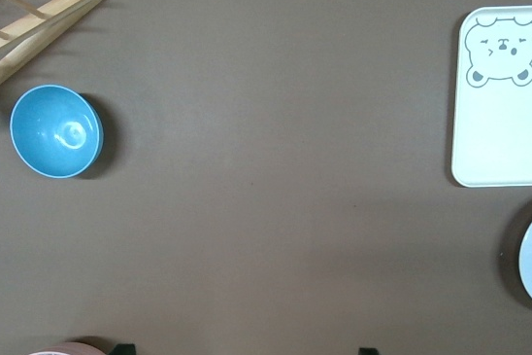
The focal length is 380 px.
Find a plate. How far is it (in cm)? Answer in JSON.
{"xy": [517, 55], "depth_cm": 57.2}
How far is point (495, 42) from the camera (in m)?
0.569
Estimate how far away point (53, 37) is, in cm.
57.2
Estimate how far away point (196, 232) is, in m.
0.634
